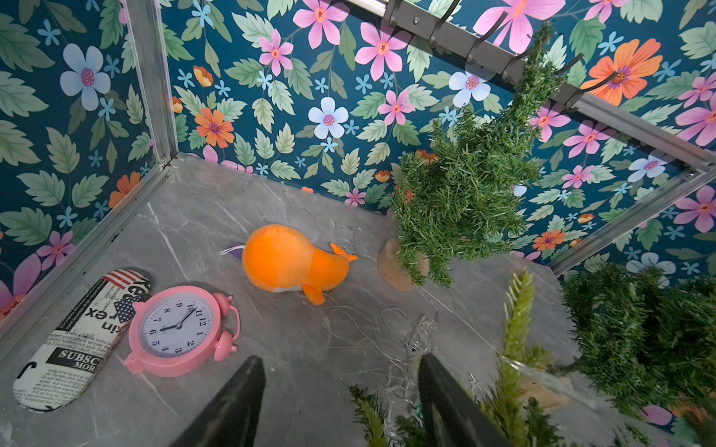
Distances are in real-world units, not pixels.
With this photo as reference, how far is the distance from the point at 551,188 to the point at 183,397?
874 mm

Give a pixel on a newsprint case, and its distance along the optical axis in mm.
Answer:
(77,339), 294 mm

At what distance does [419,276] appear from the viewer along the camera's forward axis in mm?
440

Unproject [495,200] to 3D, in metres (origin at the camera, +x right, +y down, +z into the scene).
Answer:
(0.216, -0.033, 0.361)

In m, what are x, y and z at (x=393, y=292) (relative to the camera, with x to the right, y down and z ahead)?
(0.102, 0.137, 0.542)

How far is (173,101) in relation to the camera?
53.7 cm

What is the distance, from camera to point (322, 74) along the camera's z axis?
1.622 feet

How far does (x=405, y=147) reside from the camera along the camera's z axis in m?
0.592

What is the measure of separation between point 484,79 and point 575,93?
0.556 ft

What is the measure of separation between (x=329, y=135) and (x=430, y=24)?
26.8 cm

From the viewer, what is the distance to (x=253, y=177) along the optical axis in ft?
2.029

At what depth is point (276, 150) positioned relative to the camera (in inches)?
23.78

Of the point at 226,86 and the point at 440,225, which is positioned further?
the point at 226,86

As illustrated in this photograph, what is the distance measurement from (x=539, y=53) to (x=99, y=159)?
673 mm

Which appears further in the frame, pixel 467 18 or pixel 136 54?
pixel 136 54

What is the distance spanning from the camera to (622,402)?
332 millimetres

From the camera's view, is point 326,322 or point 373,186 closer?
point 326,322

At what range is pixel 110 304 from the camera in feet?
1.079

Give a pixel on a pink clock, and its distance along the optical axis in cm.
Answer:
[178,328], 33.5 cm
